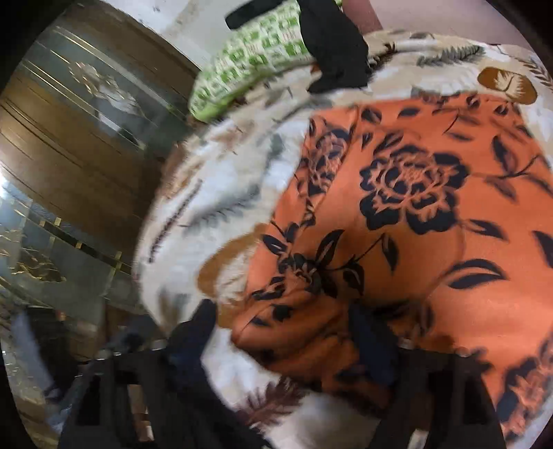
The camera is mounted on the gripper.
What's the spatial distance between point (443, 185) and the cloth at (408, 214)? [m] Digits only. Answer: 0.030
Which has more distance from the camera: point (135, 198) or point (403, 221)? Answer: point (135, 198)
Tell me the distance between the camera and the cloth at (408, 214). [m] Digits only. Answer: 0.102
Please determine how far apart point (135, 198) and point (178, 293) are. [m] Digits only. Answer: 0.818
How far does point (360, 265) lie from the point of view of this shot? [m] Digits only. Answer: 0.118
Which of point (178, 293) and point (396, 211) is at the greater distance from the camera? Answer: point (178, 293)
